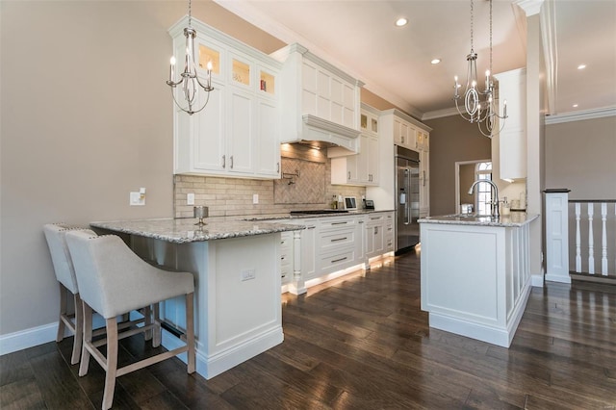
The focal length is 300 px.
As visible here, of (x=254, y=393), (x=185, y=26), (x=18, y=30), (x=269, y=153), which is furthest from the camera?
(x=269, y=153)

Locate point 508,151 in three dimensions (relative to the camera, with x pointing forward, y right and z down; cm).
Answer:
(415, 274, -73)

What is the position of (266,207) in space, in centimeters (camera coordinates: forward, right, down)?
(389, -54, 3)

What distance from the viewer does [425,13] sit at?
3826mm

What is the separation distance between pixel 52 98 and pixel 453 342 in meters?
3.52

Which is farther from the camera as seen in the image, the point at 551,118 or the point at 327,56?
the point at 551,118

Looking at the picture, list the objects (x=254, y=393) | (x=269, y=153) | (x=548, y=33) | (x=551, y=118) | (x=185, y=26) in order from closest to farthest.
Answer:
1. (x=254, y=393)
2. (x=185, y=26)
3. (x=269, y=153)
4. (x=548, y=33)
5. (x=551, y=118)

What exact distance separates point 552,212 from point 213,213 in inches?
168

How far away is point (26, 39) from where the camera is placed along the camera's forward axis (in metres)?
2.20

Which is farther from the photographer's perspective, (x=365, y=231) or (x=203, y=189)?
(x=365, y=231)

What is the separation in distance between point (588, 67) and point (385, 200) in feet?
13.8

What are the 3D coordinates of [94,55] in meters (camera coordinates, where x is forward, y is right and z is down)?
(2.50, -1.75, -1.23)

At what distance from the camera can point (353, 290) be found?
3596 millimetres

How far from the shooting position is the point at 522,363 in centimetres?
194

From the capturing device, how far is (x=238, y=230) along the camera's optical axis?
5.97ft

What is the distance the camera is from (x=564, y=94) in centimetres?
672

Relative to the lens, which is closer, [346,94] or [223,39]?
[223,39]

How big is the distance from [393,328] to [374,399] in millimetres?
950

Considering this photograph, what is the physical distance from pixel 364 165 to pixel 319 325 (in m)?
3.43

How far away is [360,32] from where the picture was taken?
4.24m

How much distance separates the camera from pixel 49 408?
156cm

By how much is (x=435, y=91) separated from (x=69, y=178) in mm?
6571

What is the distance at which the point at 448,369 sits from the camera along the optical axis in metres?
1.89
